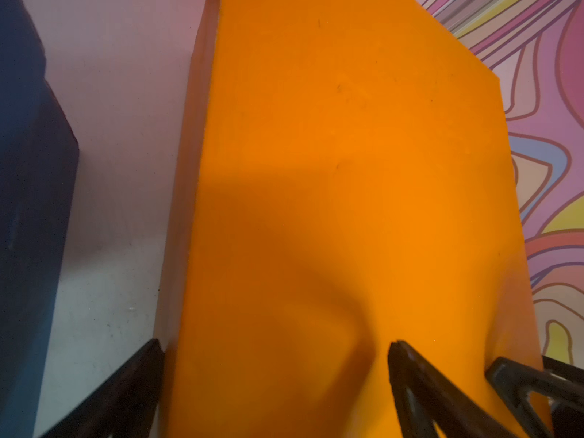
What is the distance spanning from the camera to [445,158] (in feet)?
0.526

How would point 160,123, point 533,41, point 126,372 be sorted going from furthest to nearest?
point 533,41 → point 160,123 → point 126,372

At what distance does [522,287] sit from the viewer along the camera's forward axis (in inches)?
7.79

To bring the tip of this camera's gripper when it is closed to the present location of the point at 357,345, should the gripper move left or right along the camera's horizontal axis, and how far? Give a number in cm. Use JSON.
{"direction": "right", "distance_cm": 3.4}

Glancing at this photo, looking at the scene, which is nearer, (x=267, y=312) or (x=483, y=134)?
(x=267, y=312)

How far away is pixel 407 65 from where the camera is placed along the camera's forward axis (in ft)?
0.487

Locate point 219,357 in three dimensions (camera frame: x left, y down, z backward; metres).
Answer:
(0.023, 0.040, -0.075)

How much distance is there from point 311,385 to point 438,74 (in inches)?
7.42

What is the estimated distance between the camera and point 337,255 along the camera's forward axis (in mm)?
101

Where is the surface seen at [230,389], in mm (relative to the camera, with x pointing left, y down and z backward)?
(19, 49, -75)

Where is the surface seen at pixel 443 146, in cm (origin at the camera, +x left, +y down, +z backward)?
(-9.4, -4.3, -16.1)

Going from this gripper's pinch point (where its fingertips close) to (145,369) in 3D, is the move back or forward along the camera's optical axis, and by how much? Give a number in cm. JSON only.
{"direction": "back", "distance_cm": 1.8}

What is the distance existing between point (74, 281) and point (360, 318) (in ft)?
0.531

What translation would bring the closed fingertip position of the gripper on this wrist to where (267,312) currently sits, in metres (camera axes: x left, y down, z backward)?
(0.001, -0.019, 0.012)

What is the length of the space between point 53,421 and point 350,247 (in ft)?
0.595

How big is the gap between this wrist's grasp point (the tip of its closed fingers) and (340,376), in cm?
2.7

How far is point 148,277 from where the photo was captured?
6.26 inches

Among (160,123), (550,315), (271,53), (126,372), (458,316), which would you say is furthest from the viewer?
(550,315)

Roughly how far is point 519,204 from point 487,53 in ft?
0.751

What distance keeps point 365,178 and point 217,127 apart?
7.0 cm

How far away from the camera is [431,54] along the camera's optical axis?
16.8 cm

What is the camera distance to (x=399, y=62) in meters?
0.144

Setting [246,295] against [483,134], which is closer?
[246,295]

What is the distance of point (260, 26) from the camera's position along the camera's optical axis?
0.092 meters

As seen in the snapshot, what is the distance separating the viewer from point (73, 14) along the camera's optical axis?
6.16 inches

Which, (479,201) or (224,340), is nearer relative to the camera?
(224,340)

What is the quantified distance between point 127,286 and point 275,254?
12.4 centimetres
